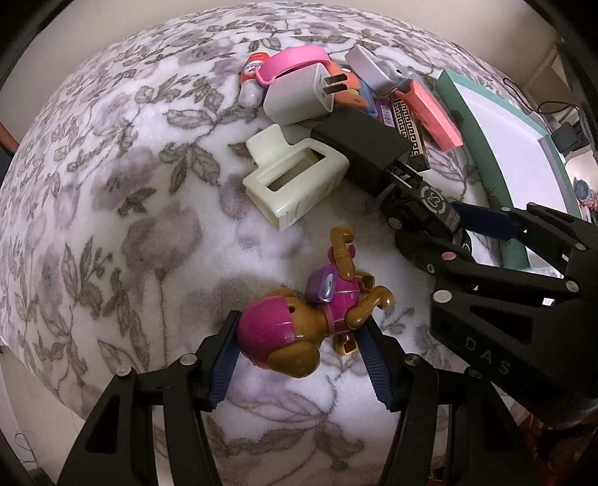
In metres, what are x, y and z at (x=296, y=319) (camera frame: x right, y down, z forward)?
(-0.001, 0.026, 0.093)

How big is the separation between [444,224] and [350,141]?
7.0cm

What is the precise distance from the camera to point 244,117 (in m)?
0.153

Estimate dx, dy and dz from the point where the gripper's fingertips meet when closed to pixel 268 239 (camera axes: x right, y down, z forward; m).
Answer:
(-0.017, -0.045, 0.001)

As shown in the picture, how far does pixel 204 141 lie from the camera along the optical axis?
0.479ft

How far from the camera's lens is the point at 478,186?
153 millimetres

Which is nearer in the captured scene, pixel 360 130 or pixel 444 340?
pixel 444 340

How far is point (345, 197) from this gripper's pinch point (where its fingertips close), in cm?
7.9

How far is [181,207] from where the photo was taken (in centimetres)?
13.4

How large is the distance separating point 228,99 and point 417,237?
0.183 metres

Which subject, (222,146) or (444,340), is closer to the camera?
(444,340)

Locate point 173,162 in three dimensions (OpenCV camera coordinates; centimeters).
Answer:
(-9.3, -7.0, 14.1)

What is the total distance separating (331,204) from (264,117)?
0.090m

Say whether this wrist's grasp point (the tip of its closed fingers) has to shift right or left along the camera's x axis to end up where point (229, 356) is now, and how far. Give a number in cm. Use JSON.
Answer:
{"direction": "left", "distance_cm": 2.9}

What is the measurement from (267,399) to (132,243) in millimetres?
132

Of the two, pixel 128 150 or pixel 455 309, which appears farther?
pixel 128 150

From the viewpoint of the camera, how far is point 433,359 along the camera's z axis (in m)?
0.120

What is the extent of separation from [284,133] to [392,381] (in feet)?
0.537

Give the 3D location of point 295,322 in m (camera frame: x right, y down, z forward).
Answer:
(-0.001, 0.027, 0.092)

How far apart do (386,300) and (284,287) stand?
5.5cm

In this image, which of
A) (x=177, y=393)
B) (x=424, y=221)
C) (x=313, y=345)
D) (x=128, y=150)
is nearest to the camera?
(x=177, y=393)

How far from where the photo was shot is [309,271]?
0.130 meters

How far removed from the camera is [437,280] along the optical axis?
0.085 metres

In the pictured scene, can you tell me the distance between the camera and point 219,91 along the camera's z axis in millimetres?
159

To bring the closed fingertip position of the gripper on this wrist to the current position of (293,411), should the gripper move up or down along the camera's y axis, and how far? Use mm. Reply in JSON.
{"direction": "down", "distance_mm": 54}

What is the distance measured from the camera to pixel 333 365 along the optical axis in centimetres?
11.8

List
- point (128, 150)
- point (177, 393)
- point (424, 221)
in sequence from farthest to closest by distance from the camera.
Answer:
point (128, 150), point (424, 221), point (177, 393)
